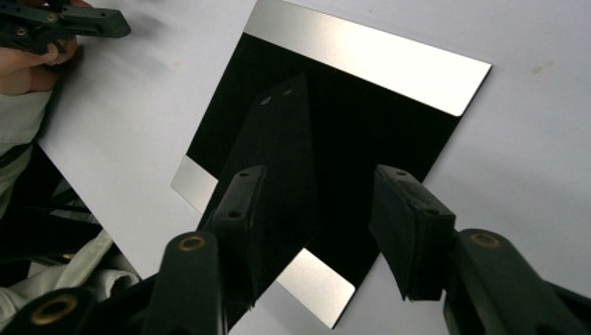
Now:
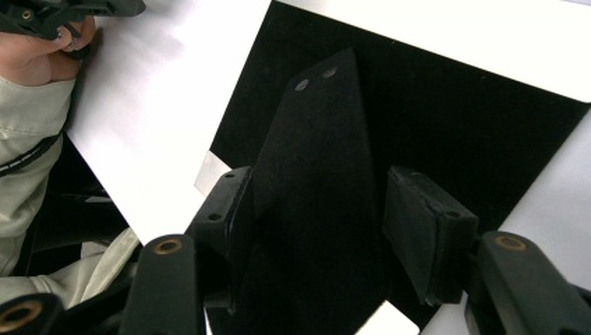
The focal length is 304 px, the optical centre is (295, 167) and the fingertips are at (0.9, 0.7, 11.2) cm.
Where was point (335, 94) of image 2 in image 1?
[291, 107]
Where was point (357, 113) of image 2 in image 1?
[306, 122]
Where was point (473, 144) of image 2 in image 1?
[389, 146]
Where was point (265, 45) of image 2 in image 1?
[237, 68]
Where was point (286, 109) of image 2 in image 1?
[252, 119]
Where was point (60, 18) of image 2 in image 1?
[52, 36]
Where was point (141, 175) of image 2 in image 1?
[117, 180]
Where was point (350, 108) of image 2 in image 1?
[302, 118]
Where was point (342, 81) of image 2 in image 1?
[296, 98]
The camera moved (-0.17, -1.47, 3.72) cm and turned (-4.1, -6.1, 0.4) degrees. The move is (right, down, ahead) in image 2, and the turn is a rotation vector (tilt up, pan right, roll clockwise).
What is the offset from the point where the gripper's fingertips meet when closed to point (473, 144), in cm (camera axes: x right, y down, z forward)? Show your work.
Match in image 1: (389, 146)
Lens distortion: small
Corrected for the turn = (389, 146) rotated by (4.1, 6.1, -0.4) degrees = (426, 122)
Shift in x = 426 - 473 = -47 px
Pixels from centre = 426 - 295 = 131 px
Depth = (focal length · move right - pixels from centre · move ahead) / shift = (304 · (-0.17) - 131 · 3.72) / (-47) = (-51.68 - 487.32) / (-47) = -539 / (-47) = 11.5 cm
Right of the camera = (x - centre x) · depth / focal length = (473 - 295) · 11.5 / 304 = 6.7 cm
Down from the camera = (y - centre y) · depth / focal length = (144 - 167) · 11.5 / 304 = -0.9 cm
From the fingertips = (right, down, depth) - fingertips = (6.7, -0.9, 11.5) - (0.9, 0.7, 11.2) = (5.8, -1.6, 0.3) cm
Is that point where the fingertips would close? no
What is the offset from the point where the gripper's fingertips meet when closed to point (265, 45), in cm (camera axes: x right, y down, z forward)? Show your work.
Match in image 1: (237, 68)
Lens distortion: small
Corrected for the turn = (237, 68) rotated by (4.1, 6.1, -0.4) degrees = (268, 45)
Shift in x = 268 - 265 = 3 px, too small to triangulate
Estimated depth ≈ 18.1 cm
Right of the camera = (x - centre x) · depth / focal length = (265 - 295) · 18.1 / 304 = -1.8 cm
Down from the camera = (y - centre y) · depth / focal length = (45 - 167) · 18.1 / 304 = -7.3 cm
From the fingertips = (right, down, depth) - fingertips = (-1.8, -7.3, 18.1) - (0.9, 0.7, 11.2) = (-2.7, -8.0, 6.9) cm
Is that point where the fingertips would close? no
